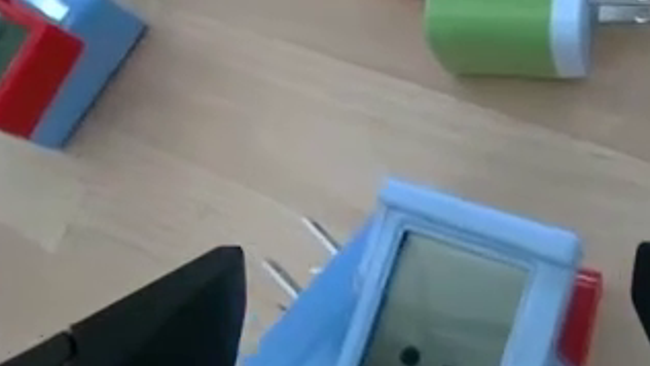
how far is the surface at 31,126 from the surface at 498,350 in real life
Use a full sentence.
The segment joining the surface at 498,350 and the surface at 31,126 has a length of 160 millimeters.
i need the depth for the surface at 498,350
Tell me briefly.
The scene depth at the surface at 498,350 is 104 millimeters.
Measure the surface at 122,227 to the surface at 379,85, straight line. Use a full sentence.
The real-world distance between the surface at 122,227 and the surface at 379,85 is approximately 96 millimeters.
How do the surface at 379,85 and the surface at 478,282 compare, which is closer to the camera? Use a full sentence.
Between the surface at 379,85 and the surface at 478,282, the one that comes first in depth is the surface at 478,282.
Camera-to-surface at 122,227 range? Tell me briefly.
The scene depth at the surface at 122,227 is 223 millimeters.
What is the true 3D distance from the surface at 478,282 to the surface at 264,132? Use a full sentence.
In the real scene, the surface at 478,282 and the surface at 264,132 are separated by 116 millimeters, point to point.
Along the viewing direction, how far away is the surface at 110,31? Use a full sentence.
Seen from the camera, the surface at 110,31 lies at a depth of 225 millimeters.
